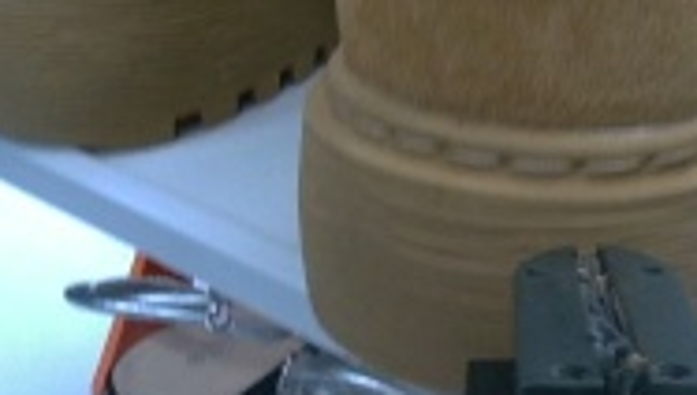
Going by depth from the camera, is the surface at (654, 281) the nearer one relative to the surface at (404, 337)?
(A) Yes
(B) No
(A) Yes
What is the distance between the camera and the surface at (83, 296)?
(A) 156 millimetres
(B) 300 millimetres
(B) 300 millimetres
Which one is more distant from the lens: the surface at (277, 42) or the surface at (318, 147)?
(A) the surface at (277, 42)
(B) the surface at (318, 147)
(A) the surface at (277, 42)
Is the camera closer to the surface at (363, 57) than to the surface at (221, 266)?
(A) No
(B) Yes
(B) Yes
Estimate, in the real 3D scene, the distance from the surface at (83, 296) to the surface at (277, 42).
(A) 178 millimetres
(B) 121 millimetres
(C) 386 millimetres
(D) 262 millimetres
(B) 121 millimetres
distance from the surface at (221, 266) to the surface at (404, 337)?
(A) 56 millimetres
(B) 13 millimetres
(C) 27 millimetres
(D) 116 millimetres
(A) 56 millimetres
